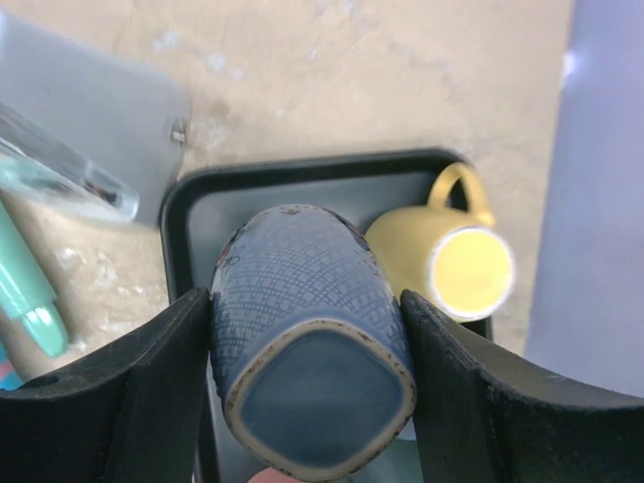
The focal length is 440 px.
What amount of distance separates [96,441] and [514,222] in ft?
1.207

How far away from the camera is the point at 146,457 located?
0.082 metres

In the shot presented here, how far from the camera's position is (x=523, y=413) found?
61mm

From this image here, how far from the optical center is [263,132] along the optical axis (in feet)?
1.088

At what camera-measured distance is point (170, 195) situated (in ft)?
0.979

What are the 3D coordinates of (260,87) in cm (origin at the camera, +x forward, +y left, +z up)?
(33.0, 4.7, 11.6)

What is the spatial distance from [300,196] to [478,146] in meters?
0.154

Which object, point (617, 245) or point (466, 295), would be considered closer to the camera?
point (466, 295)

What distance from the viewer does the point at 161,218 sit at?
0.298m

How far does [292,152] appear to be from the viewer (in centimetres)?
33.6

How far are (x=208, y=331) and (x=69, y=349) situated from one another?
0.814 ft

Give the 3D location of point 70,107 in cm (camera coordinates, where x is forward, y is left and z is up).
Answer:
(16.7, 9.8, 5.2)

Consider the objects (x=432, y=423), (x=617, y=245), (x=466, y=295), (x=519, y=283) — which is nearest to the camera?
(x=432, y=423)

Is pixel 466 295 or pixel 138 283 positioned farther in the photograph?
pixel 138 283

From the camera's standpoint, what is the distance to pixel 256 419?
3.92 inches

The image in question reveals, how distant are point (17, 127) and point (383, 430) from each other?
0.494 feet

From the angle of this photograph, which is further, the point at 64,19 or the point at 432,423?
the point at 64,19

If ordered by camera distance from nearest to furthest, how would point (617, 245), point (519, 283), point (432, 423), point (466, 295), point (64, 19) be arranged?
point (432, 423)
point (466, 295)
point (64, 19)
point (617, 245)
point (519, 283)

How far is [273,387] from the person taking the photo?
3.89 inches

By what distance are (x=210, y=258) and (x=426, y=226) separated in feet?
0.523

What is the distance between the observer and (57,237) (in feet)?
1.013

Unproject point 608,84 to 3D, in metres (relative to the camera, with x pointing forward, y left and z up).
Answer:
(0.366, -0.237, 0.130)

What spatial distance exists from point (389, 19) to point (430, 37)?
36 mm
